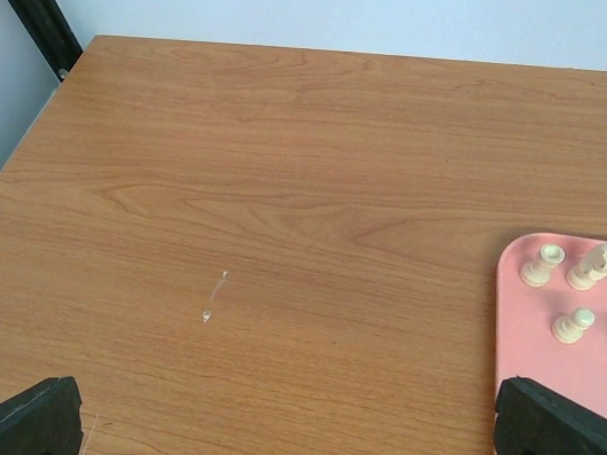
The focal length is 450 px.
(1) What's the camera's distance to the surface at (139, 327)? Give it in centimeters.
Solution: Roughly 29.3 cm.
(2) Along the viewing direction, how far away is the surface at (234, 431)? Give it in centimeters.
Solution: Roughly 25.5 cm.
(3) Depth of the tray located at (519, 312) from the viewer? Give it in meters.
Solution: Roughly 0.286 m.
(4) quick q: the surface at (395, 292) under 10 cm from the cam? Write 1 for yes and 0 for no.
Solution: 0
